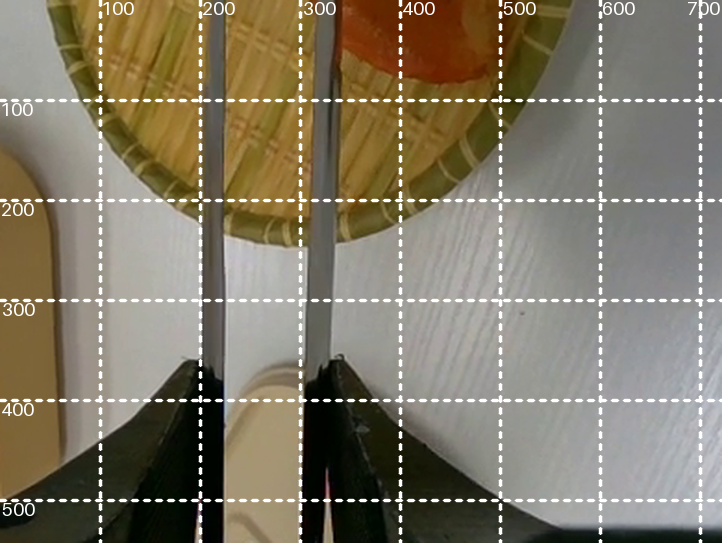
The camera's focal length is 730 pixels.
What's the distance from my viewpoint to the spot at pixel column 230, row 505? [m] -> 0.298 metres
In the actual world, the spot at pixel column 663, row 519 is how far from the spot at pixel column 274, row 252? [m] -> 0.149 metres
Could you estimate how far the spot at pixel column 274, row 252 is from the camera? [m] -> 0.259 metres
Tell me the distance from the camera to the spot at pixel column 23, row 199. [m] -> 0.290 metres
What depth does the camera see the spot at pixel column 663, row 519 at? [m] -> 0.225 metres
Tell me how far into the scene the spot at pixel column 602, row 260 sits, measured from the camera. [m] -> 0.210 metres
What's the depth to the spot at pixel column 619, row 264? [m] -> 0.208 metres
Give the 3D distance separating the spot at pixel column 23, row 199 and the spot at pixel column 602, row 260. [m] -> 0.225 metres
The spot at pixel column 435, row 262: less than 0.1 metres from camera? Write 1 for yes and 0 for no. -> 0
